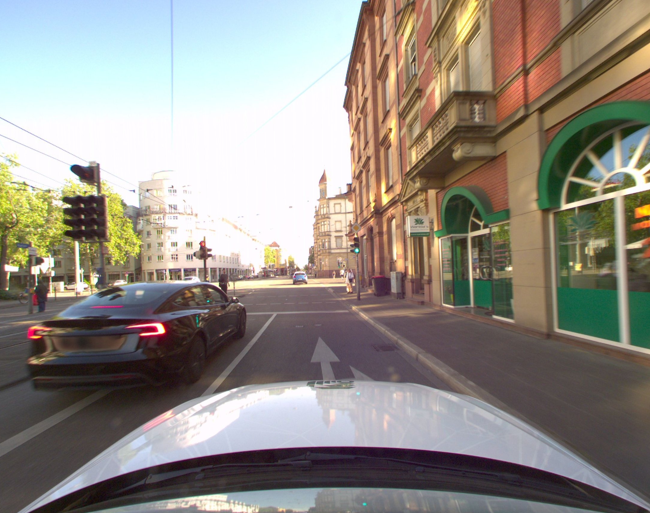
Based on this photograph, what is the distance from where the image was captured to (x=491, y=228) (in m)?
7.10

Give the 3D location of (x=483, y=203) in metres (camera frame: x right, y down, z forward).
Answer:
(3.82, -1.25, 7.04)

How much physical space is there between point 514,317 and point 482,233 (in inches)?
116

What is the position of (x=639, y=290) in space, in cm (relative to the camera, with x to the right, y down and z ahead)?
(452, 49, 413)

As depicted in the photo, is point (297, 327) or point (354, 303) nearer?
point (297, 327)

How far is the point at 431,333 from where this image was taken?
6.34m

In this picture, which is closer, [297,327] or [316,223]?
[297,327]

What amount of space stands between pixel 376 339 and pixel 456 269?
4413 millimetres

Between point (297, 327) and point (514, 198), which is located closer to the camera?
point (514, 198)

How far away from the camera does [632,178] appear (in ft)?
13.4

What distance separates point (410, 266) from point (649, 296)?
8.59 m

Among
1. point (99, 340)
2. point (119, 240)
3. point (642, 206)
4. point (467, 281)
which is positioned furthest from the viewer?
point (119, 240)

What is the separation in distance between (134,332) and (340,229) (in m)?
62.8

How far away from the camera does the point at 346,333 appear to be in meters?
7.12

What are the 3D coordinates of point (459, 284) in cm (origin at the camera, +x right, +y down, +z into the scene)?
(418, 86, 893)

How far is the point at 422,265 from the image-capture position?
489 inches

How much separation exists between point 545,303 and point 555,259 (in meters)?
0.83

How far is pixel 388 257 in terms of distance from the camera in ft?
52.3

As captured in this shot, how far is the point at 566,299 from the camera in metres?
5.12

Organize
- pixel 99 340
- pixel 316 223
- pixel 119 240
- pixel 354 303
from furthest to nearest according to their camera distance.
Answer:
pixel 316 223
pixel 119 240
pixel 354 303
pixel 99 340

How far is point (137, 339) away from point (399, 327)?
5.74 meters

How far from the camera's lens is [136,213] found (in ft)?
219

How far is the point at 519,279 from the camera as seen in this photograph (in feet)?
19.7
